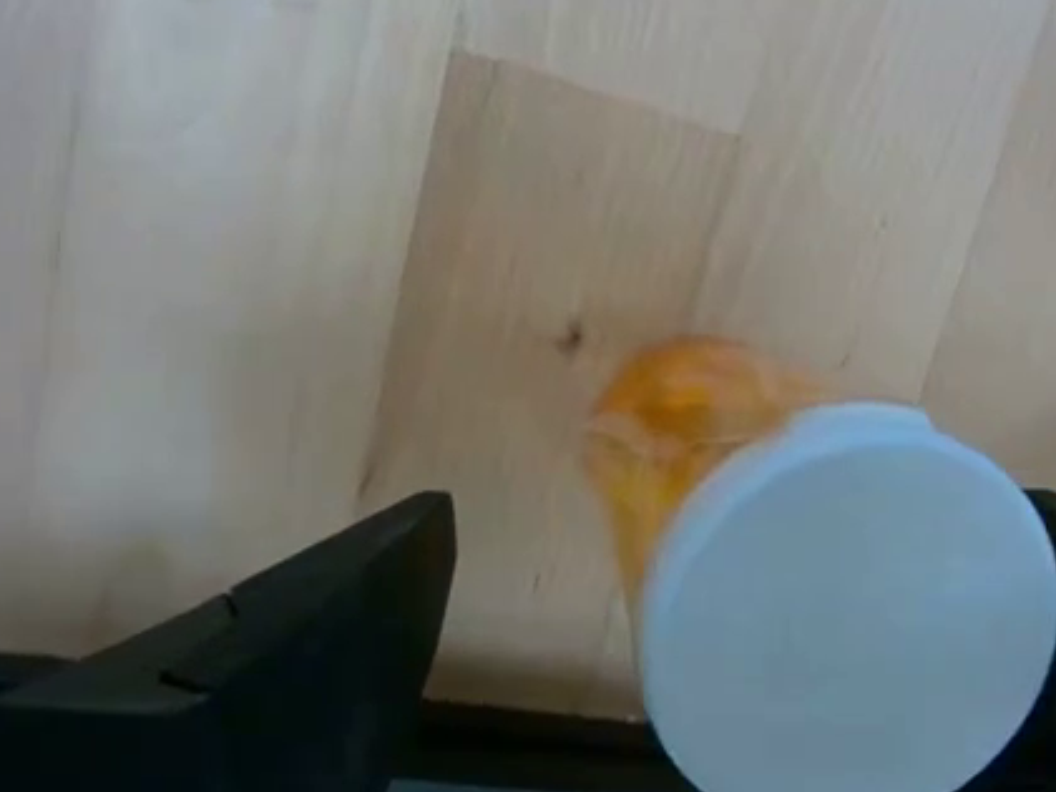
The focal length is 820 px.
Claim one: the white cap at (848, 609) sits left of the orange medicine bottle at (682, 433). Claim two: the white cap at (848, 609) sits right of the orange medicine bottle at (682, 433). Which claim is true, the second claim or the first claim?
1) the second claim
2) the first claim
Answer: 1
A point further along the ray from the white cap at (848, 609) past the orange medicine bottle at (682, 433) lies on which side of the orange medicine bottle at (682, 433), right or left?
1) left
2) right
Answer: 1
